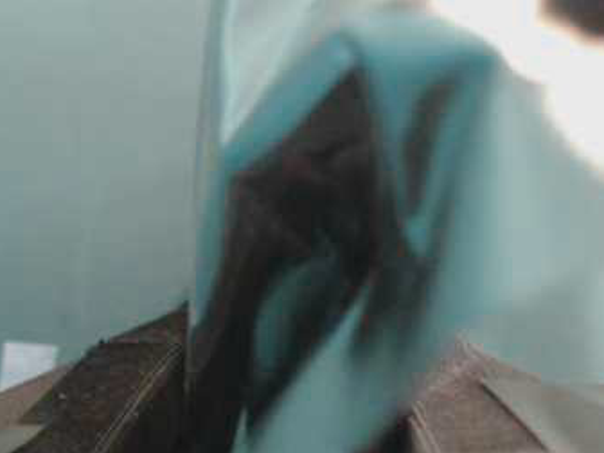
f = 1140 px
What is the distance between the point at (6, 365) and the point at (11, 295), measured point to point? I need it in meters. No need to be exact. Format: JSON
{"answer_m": 0.01}
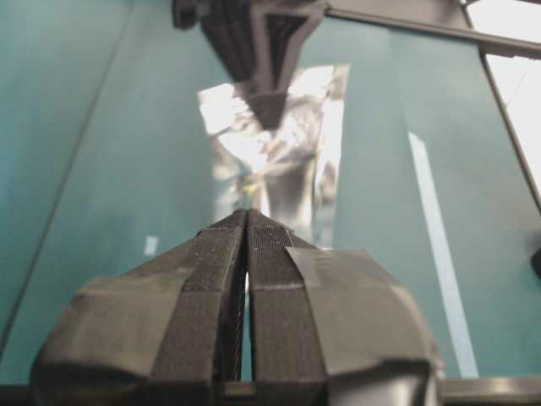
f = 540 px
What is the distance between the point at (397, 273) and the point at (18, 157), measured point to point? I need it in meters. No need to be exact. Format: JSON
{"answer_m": 0.29}
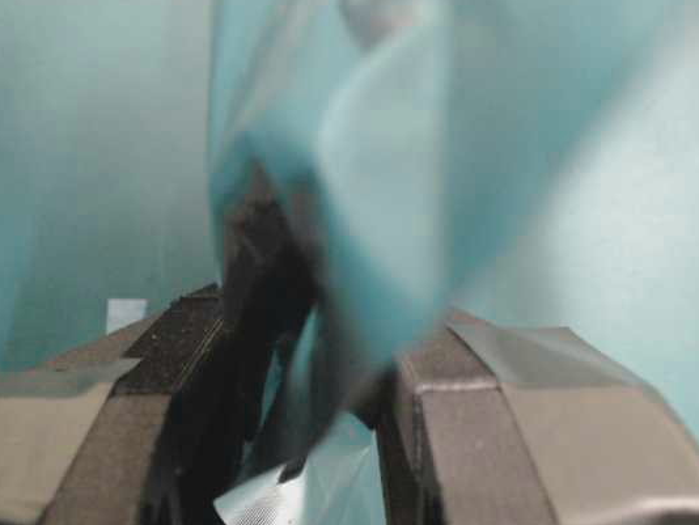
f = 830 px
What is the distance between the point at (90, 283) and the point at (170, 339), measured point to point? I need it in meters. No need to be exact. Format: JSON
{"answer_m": 0.05}
